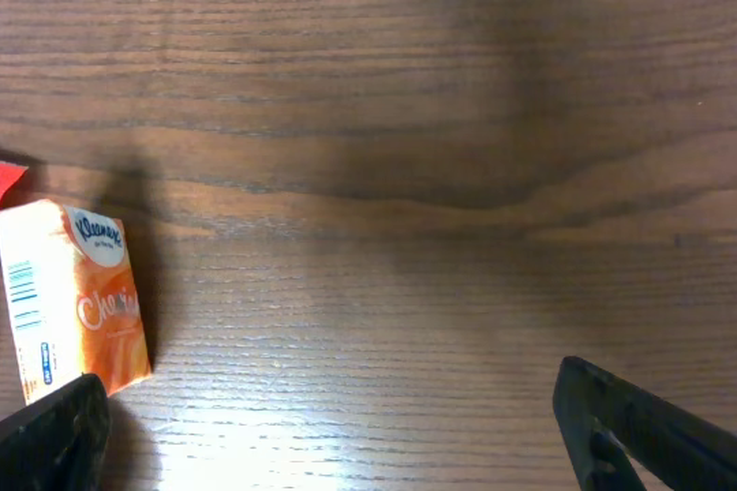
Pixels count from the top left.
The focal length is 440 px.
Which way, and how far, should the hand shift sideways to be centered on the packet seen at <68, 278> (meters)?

left by 0.088

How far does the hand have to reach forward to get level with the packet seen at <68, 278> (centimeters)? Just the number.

6.3

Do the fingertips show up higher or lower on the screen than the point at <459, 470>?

higher

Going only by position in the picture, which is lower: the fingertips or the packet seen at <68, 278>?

the fingertips

